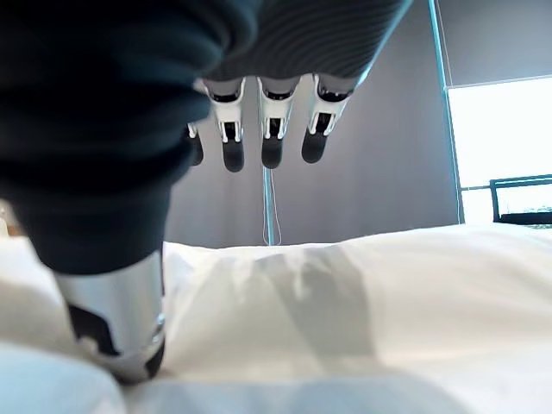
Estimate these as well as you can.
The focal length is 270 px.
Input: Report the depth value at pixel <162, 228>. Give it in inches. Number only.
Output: 3.0
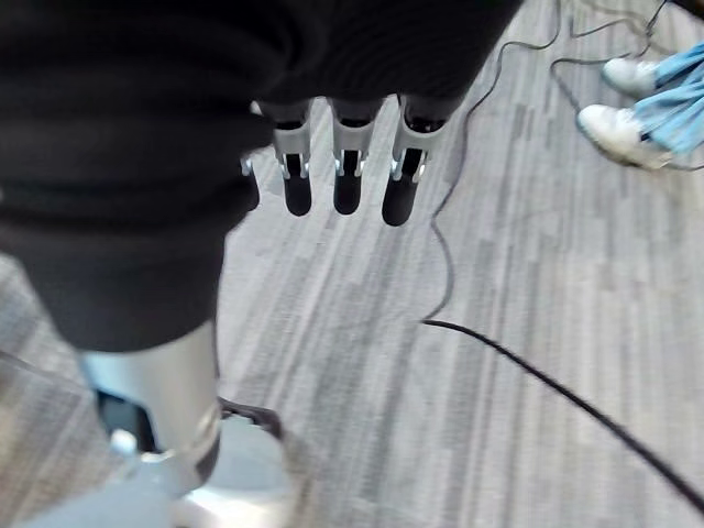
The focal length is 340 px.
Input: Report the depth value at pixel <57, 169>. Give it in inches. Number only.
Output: 1.8
